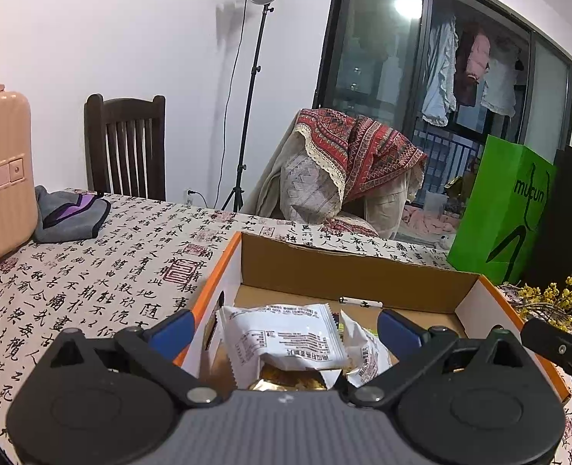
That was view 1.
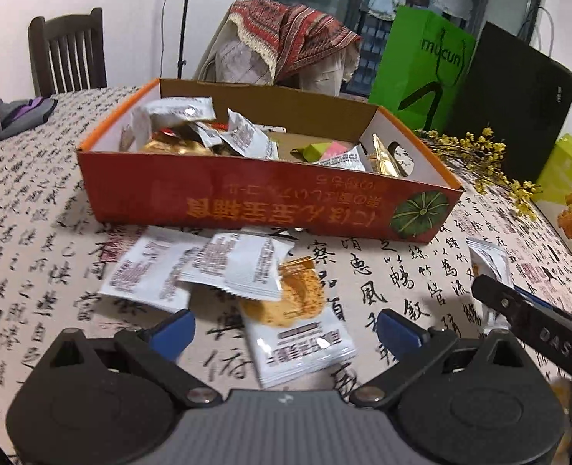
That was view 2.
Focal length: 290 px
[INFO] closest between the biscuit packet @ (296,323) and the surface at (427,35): biscuit packet @ (296,323)
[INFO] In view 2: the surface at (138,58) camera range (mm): 1232
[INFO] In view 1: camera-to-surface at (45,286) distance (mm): 255
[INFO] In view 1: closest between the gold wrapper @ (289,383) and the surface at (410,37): gold wrapper @ (289,383)
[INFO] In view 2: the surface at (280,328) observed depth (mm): 166
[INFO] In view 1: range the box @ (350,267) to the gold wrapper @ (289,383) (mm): 192
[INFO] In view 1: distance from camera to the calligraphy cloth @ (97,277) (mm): 301
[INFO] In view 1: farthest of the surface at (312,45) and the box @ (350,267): surface at (312,45)
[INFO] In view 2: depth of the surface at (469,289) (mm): 235
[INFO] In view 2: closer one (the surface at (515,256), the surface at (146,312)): surface at (146,312)
